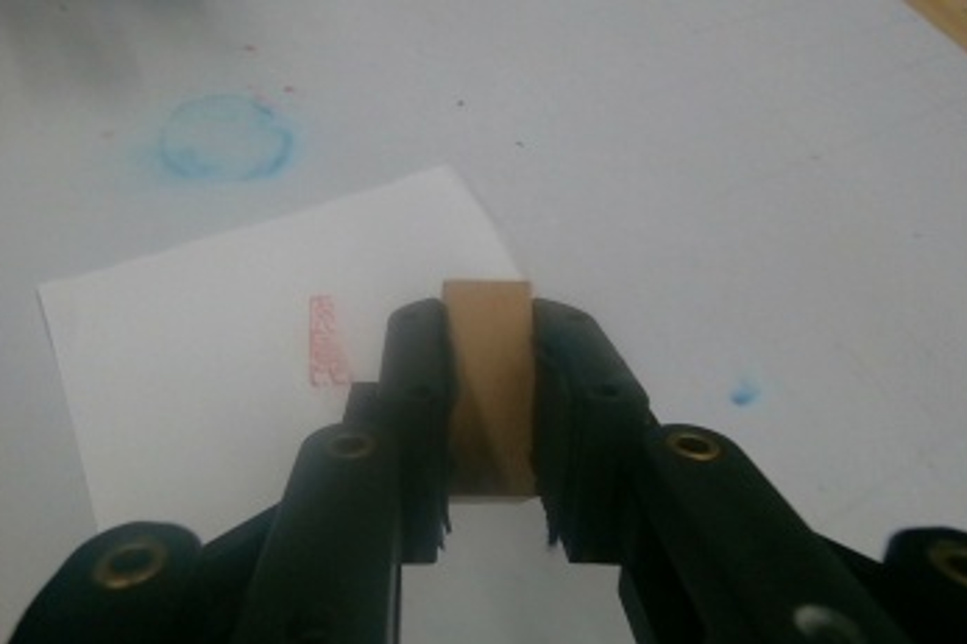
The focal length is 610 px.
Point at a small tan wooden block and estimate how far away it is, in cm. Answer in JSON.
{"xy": [489, 305], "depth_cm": 10.3}
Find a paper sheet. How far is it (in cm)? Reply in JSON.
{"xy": [218, 335], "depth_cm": 19.0}
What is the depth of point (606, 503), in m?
0.079
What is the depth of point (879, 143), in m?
0.282
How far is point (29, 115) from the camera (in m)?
0.221
